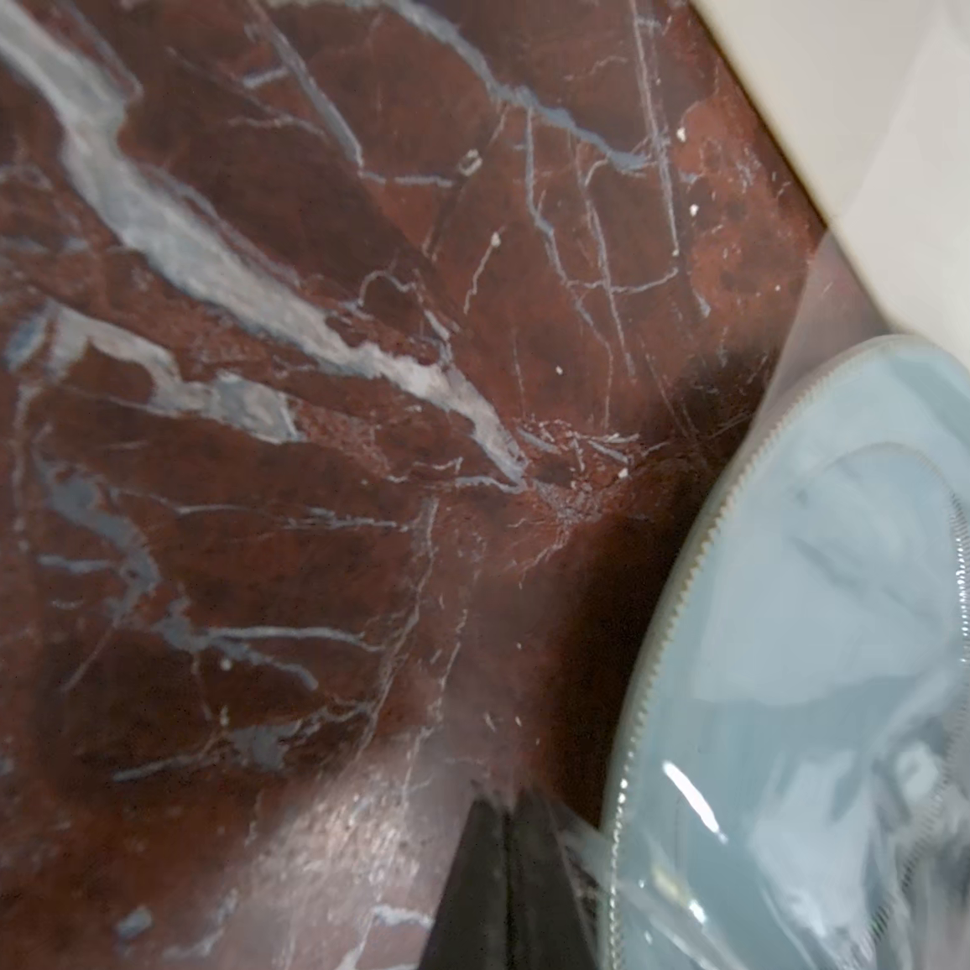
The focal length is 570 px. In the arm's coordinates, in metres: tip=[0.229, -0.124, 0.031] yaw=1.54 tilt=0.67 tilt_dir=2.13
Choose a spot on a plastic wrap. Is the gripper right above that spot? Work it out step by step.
Plastic wrap: at (946, 631)
Where the gripper would land: (446, 754)
Error right in the image: about 0.200 m
Error up in the image: about -0.010 m (measured parallel to the ground, though from here the point appears above the landing spot)
Image right, in the arm's axes = (cos(yaw), sin(yaw)) = (cos(1.54), sin(1.54)) = (0.031, 1.000)
Image up, in the arm's axes = (-sin(yaw), cos(yaw)) = (-1.000, 0.031)
Move = error right * image right + error up * image up = 0.200 * (0.031, 1.000) + (-0.010) * (-1.000, 0.031) = (0.016, 0.200) m
Goal = tip + move = (0.229, -0.124) + (0.016, 0.200) = (0.245, 0.076) m
Length of the move = sqrt(0.016^2 + 0.200^2) = 0.201 m
Lined up (within 0.02 m)? 0.201 >= 0.02, so no
